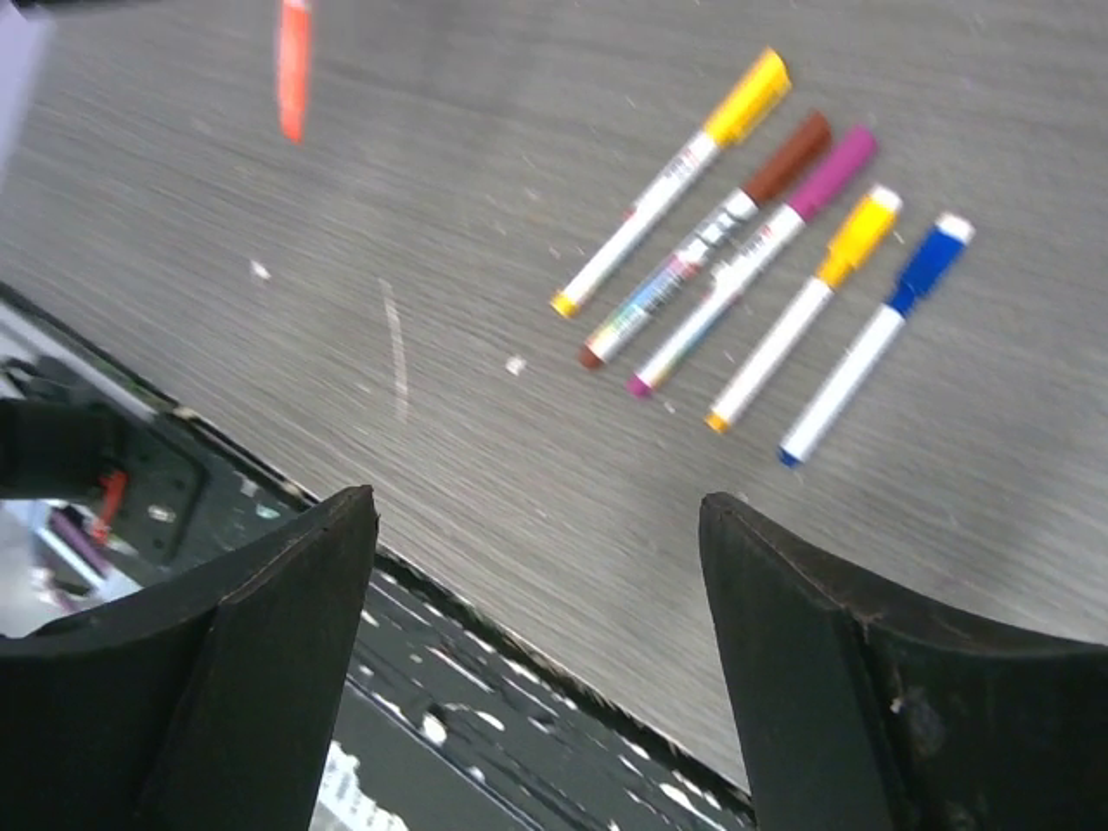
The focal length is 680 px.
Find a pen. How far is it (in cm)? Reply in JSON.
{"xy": [953, 232], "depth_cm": 24.8}
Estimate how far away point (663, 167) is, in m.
0.31
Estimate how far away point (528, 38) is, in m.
0.35
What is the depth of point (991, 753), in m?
0.06
